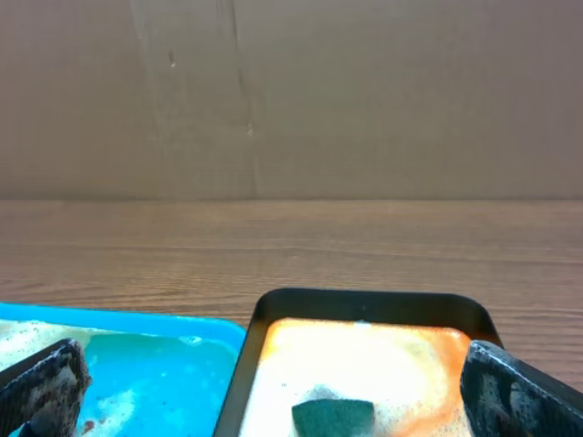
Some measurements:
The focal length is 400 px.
### Estimate depth: the point at (184, 304). Round it.
About 42 cm.

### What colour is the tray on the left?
Bright blue

### Say the depth of the point at (320, 285). Round it.
About 43 cm.

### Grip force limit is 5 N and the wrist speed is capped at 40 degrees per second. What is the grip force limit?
5 N

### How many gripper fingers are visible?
Two

### Could you check which is nearer to the camera, the sponge at pixel (332, 416) or the point at (330, 125)?
The sponge at pixel (332, 416).

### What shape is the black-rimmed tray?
It looks rectangular with rounded corners.

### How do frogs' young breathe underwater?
Tadpoles breathe underwater using gills.

### What depth would a depth sensor at the camera report for the point at (324, 404)? Round it.
About 26 cm.

